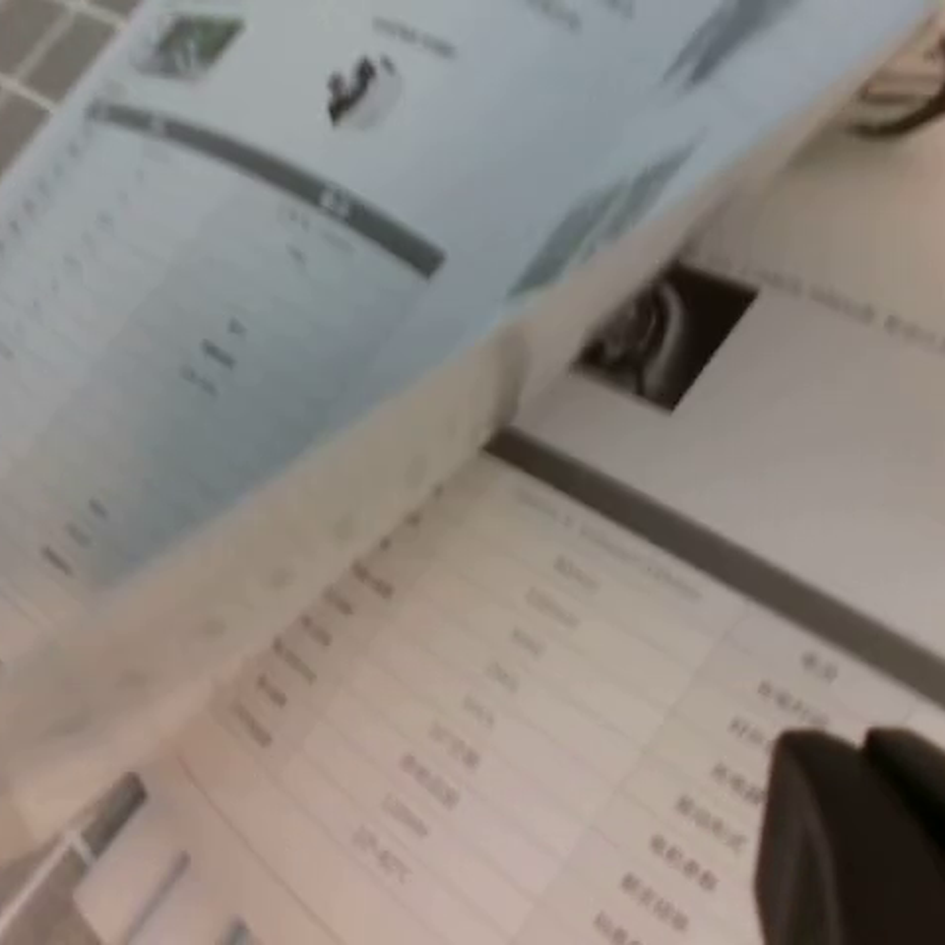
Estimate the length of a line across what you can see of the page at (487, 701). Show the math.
True span ~ 14.1 cm
Endpoints: (217, 701), (930, 701)
Span in the image = 930 - 217 = 713 px
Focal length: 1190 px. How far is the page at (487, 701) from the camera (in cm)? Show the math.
Distance = focal length * true span / span in the image = 1190 * 14.1 / 713 = 23.5 cm
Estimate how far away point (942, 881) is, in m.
0.09
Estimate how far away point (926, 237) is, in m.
0.23
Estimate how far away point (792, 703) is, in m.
0.20
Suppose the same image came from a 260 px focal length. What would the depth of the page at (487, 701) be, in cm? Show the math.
Distance = focal length * true span / span in the image = 260 * 14.1 / 713 = 5.1 cm
